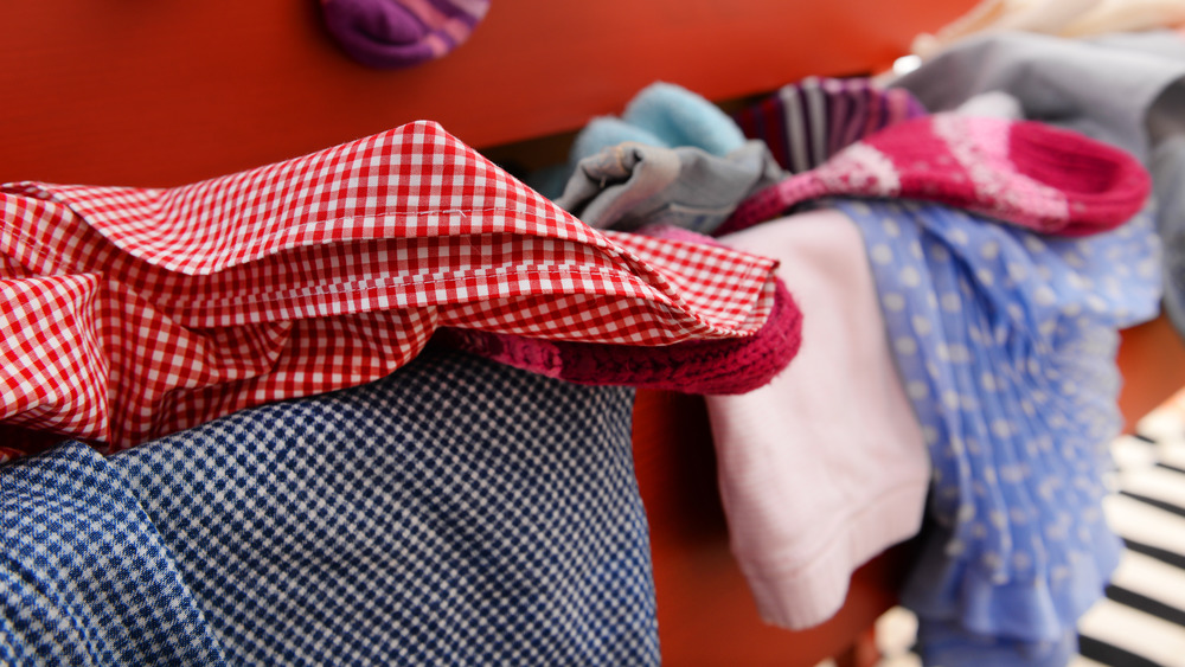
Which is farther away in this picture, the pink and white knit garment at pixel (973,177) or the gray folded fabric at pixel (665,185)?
the pink and white knit garment
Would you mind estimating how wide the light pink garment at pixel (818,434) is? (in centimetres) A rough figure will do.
approximately 9 centimetres
